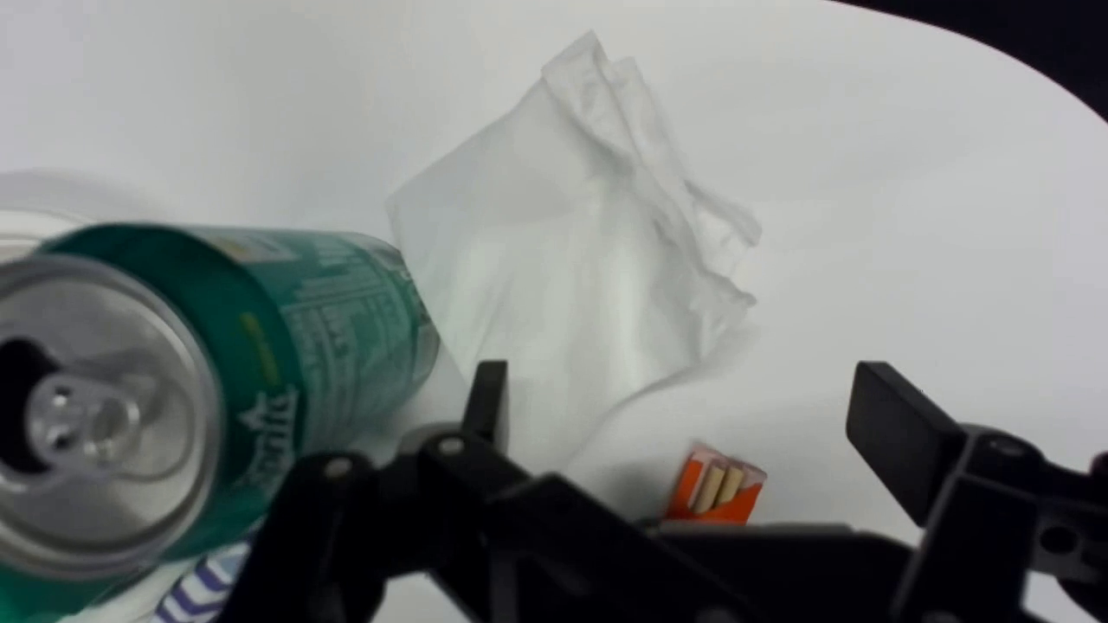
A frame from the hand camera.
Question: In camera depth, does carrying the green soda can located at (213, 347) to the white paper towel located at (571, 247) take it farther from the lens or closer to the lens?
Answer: farther

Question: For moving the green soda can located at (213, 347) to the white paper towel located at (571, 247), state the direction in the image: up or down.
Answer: up

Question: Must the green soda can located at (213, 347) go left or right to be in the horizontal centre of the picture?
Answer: right

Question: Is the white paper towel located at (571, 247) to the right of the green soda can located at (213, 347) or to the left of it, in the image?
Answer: right

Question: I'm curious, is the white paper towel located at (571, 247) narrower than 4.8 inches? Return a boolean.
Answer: true

